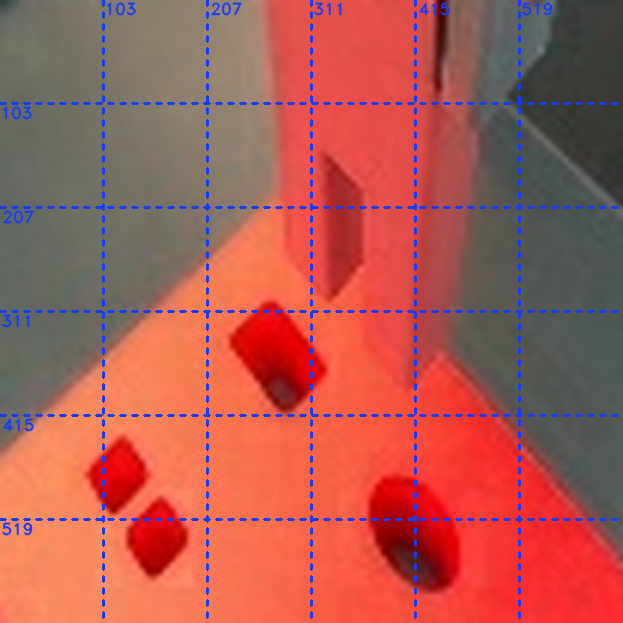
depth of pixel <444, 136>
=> 5.9 inches
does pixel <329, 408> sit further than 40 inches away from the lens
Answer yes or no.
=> no
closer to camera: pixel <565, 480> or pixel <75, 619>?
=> pixel <75, 619>
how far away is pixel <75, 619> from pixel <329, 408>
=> 4.2 inches
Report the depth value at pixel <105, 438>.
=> 14.5 inches
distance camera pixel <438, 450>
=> 14.3 inches
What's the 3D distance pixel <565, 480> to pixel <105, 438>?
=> 7.6 inches
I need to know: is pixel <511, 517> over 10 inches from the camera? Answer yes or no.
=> yes
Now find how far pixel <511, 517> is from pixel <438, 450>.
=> 1.3 inches
